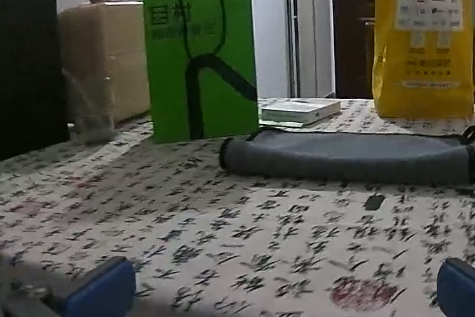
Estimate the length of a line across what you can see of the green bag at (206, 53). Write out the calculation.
Real span ≈ 16.8 cm
Opposite edges: (147, 57), (254, 50)
Span in pixels = √((254 - 147)² + (57 - 50)²) = 107 px
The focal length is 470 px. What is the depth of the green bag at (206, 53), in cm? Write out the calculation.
Depth = focal length × real span / span in pixels = 470 × 16.8 / 107 = 73.8 cm
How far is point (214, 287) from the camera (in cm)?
31.1
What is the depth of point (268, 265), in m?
0.342
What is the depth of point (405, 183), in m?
0.492
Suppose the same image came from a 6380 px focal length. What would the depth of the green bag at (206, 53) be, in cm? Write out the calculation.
Depth = focal length × real span / span in pixels = 6380 × 16.8 / 107 = 1001.7 cm
